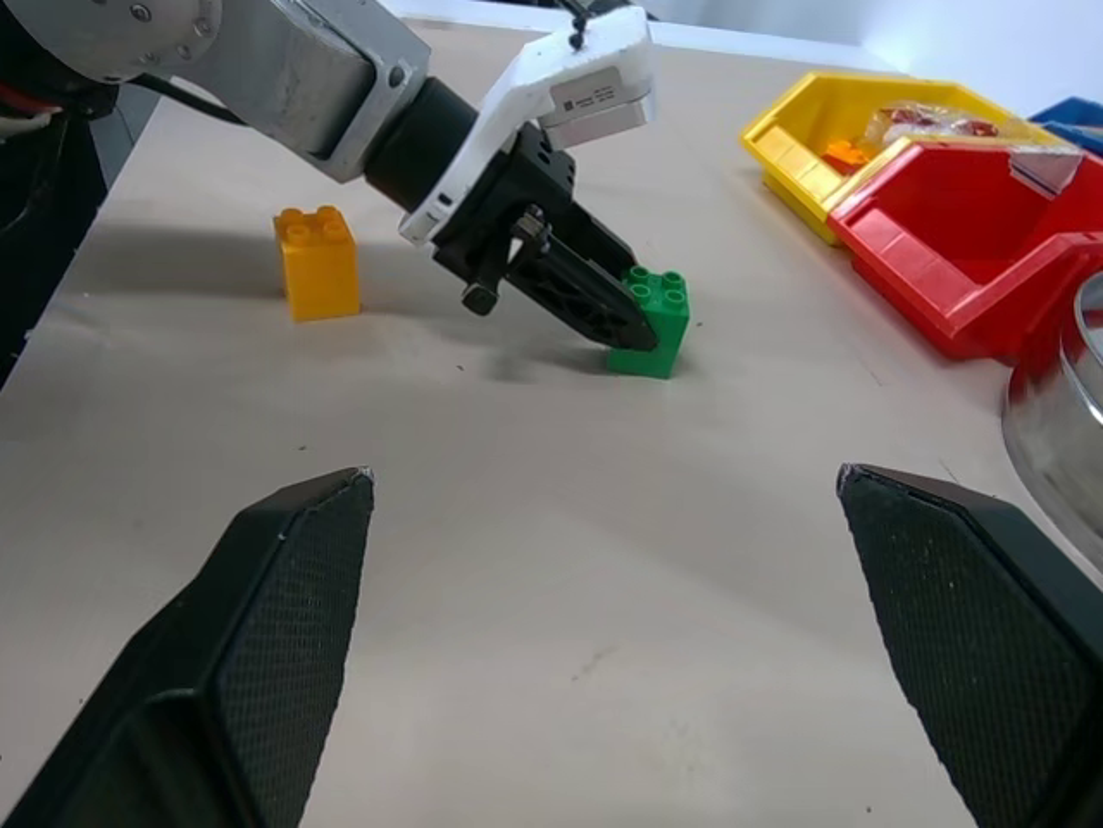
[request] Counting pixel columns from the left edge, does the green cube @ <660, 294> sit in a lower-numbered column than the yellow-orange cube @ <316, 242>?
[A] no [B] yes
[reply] [A] no
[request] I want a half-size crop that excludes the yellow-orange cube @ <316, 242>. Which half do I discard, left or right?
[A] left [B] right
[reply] [A] left
